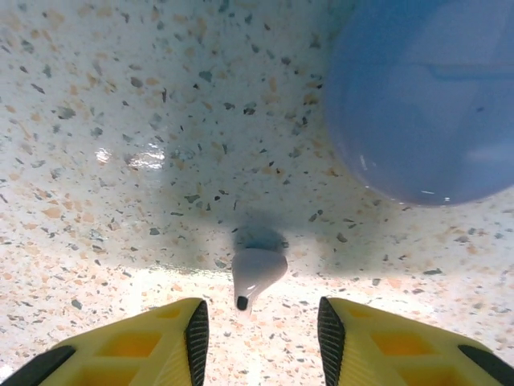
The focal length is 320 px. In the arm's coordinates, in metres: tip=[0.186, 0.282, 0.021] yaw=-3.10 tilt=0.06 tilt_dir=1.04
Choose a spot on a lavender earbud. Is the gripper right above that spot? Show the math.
Lavender earbud: pixel (257, 272)
Where the gripper would land: (263, 304)
Error right in the image ≈ -0.002 m
Error up in the image ≈ 0.011 m
Image right, in the arm's axes = (cos(yaw), sin(yaw)) = (cos(-3.10), sin(-3.10)) = (-0.999, -0.042)
Image up, in the arm's axes = (-sin(yaw), cos(yaw)) = (0.042, -0.999)
Move = error right · image right + error up · image up = -0.002 · (-0.999, -0.042) + 0.011 · (0.042, -0.999) = (0.002, -0.011) m
Target = tip + move = (0.186, 0.282) + (0.002, -0.011) = (0.188, 0.271) m
Length of the move = √(0.002² + (-0.011)²) = 0.011 m
Lined up (within 0.02 m)? 0.011 < 0.02, so yes
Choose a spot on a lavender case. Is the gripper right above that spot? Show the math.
Lavender case: pixel (426, 96)
Where the gripper would land: (263, 304)
Error right in the image ≈ 0.029 m
Error up in the image ≈ 0.064 m
Image right, in the arm's axes = (cos(yaw), sin(yaw)) = (cos(-3.10), sin(-3.10)) = (-0.999, -0.042)
Image up, in the arm's axes = (-sin(yaw), cos(yaw)) = (0.042, -0.999)
Move = error right · image right + error up · image up = 0.029 · (-0.999, -0.042) + 0.064 · (0.042, -0.999) = (-0.026, -0.065) m
Target = tip + move = (0.186, 0.282) + (-0.026, -0.065) = (0.160, 0.217) m
Length of the move = √((-0.026)² + (-0.065)²) = 0.070 m
Lined up (within 0.02 m)? 0.070 ≥ 0.02, so no
